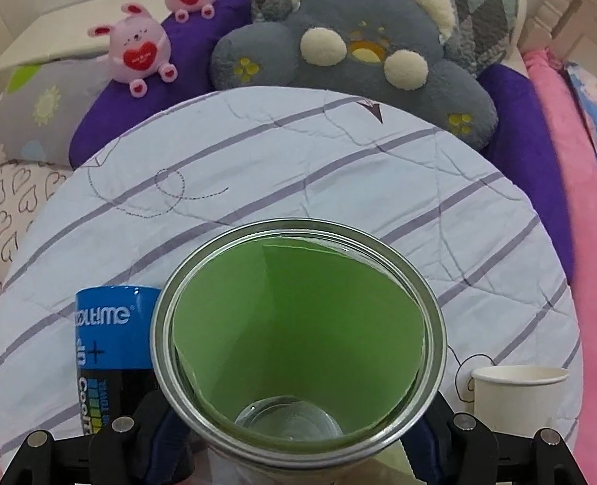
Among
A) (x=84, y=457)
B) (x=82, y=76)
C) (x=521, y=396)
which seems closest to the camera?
(x=84, y=457)

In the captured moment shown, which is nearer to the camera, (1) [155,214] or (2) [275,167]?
(1) [155,214]

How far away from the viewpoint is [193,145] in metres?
0.24

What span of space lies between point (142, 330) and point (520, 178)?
60.2 cm

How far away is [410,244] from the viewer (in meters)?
0.23

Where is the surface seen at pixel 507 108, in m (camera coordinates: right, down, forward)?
(0.446, -0.303, 0.534)

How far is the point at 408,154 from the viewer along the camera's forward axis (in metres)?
0.25

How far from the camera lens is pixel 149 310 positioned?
0.476 feet

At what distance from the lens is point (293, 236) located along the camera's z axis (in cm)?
8.8

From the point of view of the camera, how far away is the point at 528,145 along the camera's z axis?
0.49 metres

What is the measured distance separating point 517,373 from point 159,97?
0.58m

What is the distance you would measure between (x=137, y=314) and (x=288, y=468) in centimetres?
11.6

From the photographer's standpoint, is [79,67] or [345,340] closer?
[345,340]

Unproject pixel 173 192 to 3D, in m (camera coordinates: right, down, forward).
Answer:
(-0.093, -0.039, 0.224)

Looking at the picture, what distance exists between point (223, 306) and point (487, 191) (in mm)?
260

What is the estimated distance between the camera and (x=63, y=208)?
0.21 m

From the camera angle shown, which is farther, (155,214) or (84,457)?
(155,214)

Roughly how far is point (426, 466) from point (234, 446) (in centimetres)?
5.0

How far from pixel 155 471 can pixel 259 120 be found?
0.25m

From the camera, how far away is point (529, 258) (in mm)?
230

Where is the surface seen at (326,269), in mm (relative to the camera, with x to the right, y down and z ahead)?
(8, 7, 86)

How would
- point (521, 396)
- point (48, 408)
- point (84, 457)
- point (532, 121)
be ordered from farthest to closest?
point (532, 121)
point (48, 408)
point (521, 396)
point (84, 457)

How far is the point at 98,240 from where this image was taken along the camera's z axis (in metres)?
0.21
